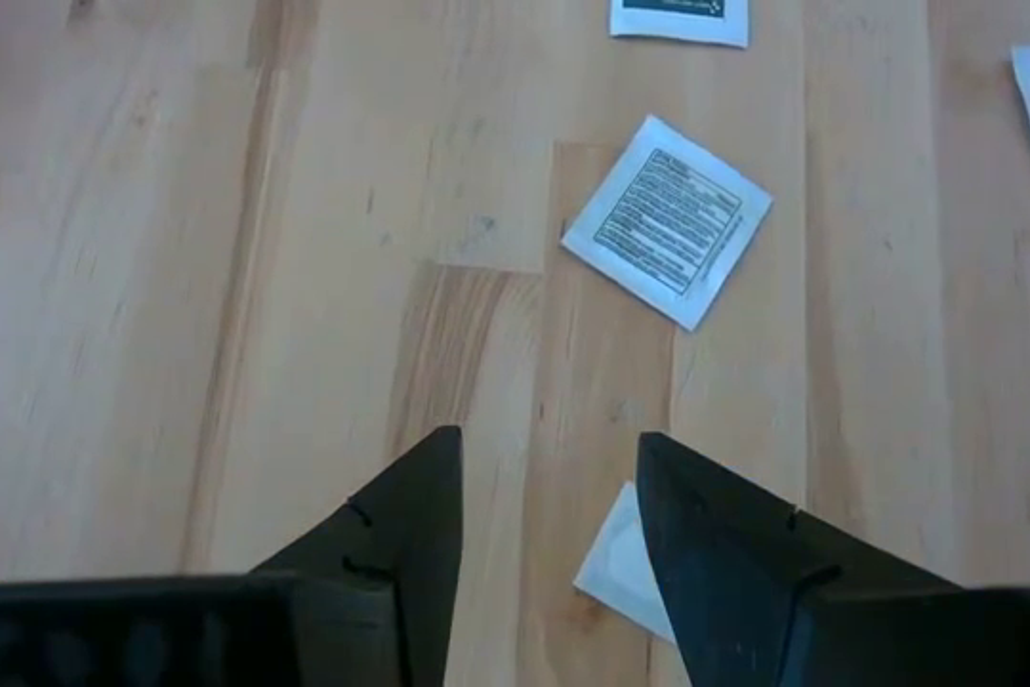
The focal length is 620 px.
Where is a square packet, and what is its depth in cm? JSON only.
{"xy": [666, 218], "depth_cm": 20.5}
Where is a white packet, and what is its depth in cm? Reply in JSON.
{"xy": [620, 562], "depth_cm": 18.3}
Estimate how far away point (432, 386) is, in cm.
19.2
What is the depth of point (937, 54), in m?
0.221
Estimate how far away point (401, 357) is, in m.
0.194
